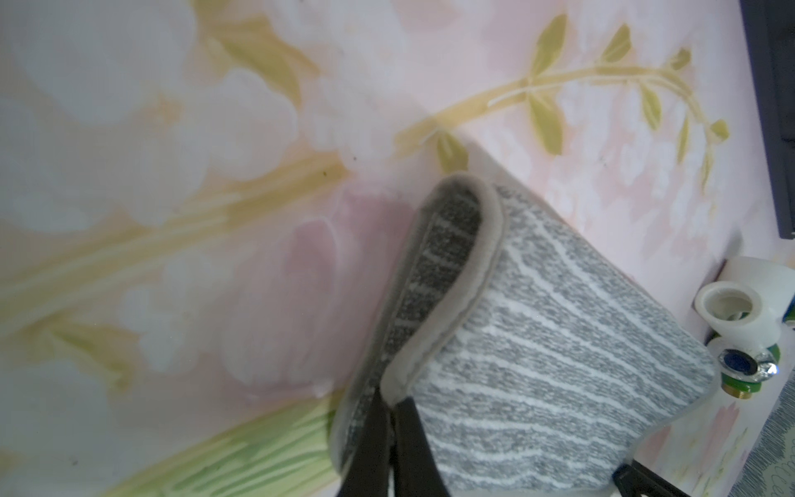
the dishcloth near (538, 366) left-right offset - Right 6.5 centimetres
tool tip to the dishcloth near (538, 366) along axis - 2.6 centimetres
